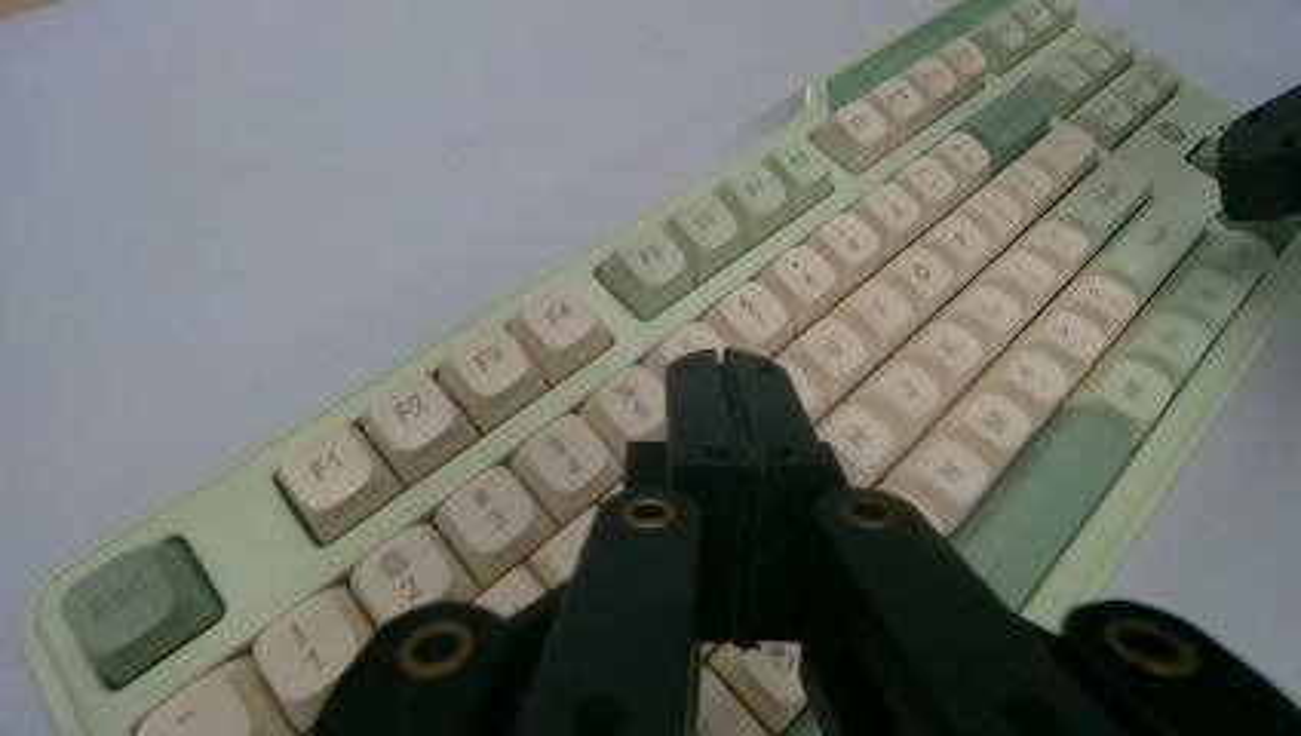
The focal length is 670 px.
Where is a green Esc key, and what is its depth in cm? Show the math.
Position in the image: (142, 605)
Endpoints: (111, 562), (171, 651)
Size in the image = √((171 − 111)² + (651 − 562)²) = 107 px
Real size ≈ 1.9 cm
Depth = focal length × real size / size in the image = 670 × 1.9 / 107 = 11.9 cm
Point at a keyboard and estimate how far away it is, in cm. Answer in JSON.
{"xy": [965, 246], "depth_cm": 18.2}
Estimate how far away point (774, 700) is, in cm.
11.8
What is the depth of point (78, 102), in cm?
23.8
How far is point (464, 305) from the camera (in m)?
0.20
